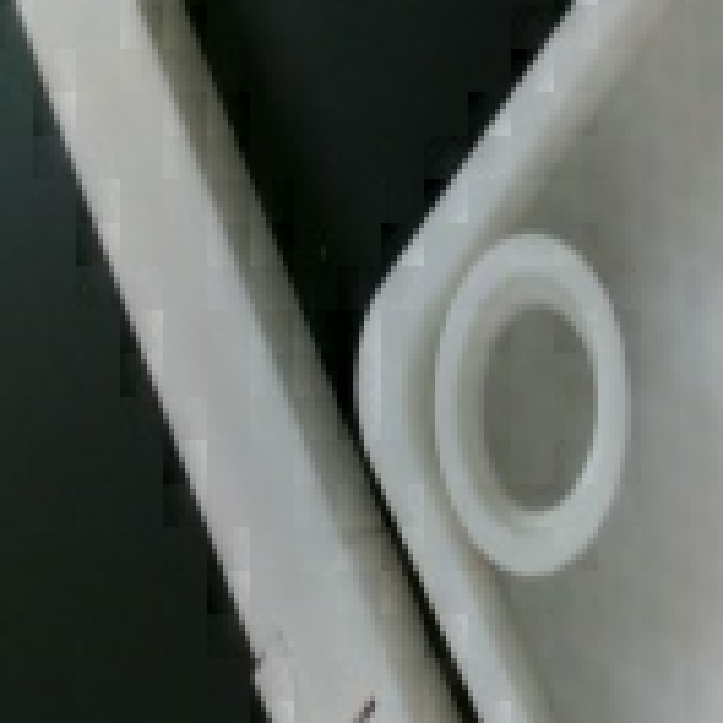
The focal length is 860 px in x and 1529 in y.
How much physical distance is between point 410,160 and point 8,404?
9.9cm

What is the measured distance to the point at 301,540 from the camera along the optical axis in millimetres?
156

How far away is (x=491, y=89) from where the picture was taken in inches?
6.97

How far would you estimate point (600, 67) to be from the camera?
153mm

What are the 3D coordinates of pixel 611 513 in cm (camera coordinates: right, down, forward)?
(4.9, 1.7, 16.6)

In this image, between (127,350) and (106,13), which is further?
(127,350)

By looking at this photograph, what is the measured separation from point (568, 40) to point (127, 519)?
0.372ft

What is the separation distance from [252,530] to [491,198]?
55 millimetres

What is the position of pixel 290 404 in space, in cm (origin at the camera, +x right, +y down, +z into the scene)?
(-1.3, 0.5, 15.9)

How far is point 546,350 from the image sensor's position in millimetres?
169

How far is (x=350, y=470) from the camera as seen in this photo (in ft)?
0.578

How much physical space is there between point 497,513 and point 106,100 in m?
0.086

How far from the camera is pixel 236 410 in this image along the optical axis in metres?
0.161

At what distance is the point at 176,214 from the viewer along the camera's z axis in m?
0.165

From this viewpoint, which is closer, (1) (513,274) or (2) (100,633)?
(1) (513,274)

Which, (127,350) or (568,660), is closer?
(568,660)

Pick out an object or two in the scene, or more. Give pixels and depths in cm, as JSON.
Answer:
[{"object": "low white wall", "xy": [198, 388], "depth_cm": 16.3}, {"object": "empty round socket", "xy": [524, 388], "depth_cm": 17.0}]

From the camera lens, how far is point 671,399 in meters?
0.163
